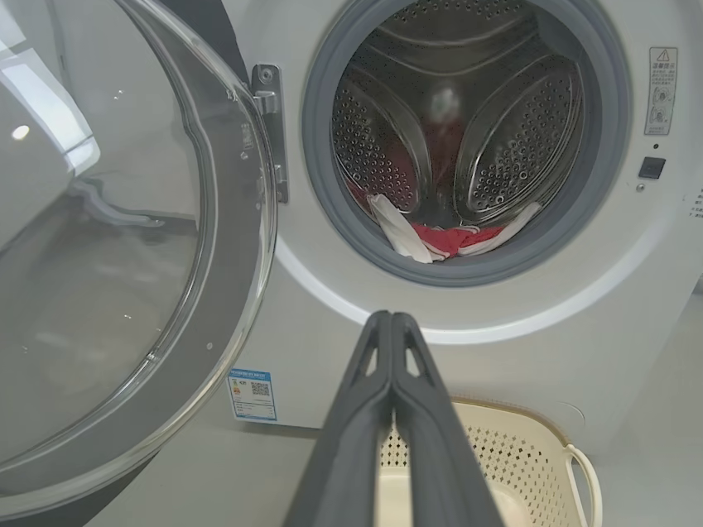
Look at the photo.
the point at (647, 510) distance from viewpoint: 0.521 meters
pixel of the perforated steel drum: (517, 128)
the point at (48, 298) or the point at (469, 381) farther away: the point at (469, 381)
